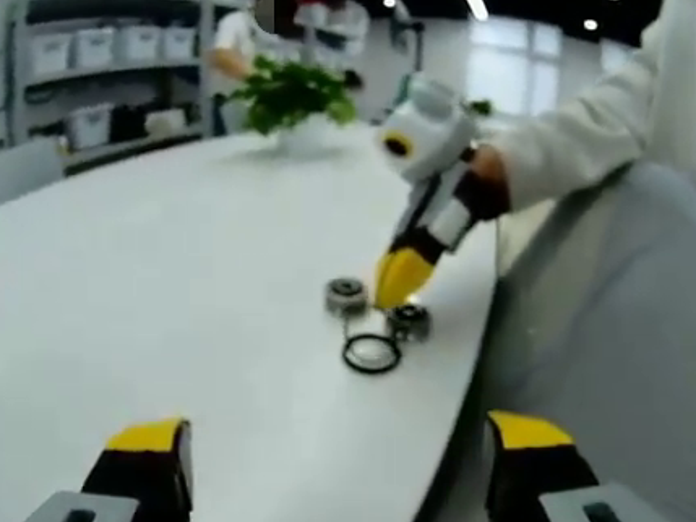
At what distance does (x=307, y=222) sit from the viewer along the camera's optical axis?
1.655 feet

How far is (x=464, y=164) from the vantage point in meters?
0.258

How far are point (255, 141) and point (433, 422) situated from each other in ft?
4.032

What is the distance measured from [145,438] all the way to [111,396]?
16.5cm

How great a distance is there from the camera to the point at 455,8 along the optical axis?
4074 millimetres

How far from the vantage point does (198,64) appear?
2.031 metres

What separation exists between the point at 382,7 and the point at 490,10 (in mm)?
1702

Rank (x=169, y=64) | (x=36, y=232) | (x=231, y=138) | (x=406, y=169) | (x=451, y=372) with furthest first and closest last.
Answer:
(x=169, y=64) → (x=231, y=138) → (x=36, y=232) → (x=406, y=169) → (x=451, y=372)

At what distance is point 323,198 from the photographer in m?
0.613

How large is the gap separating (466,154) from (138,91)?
9.905 feet

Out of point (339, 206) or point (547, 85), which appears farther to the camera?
point (547, 85)

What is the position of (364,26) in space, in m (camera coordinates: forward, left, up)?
(4.140, -0.280, 3.364)

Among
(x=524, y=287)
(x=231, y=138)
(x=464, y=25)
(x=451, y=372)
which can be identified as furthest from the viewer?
(x=464, y=25)

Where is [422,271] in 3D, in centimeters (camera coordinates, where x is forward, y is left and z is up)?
(24.8, -5.4, -0.8)

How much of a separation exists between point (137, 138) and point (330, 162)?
1.846 meters

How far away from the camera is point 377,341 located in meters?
0.281

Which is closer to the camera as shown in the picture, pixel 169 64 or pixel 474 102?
pixel 169 64

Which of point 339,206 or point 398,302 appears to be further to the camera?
point 339,206

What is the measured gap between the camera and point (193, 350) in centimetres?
25.3

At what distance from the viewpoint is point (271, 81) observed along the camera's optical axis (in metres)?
0.841

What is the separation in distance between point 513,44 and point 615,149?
5.276m

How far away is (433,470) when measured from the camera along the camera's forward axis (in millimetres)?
176

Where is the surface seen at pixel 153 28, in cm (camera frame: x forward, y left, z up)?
(162.7, 126.0, 155.2)
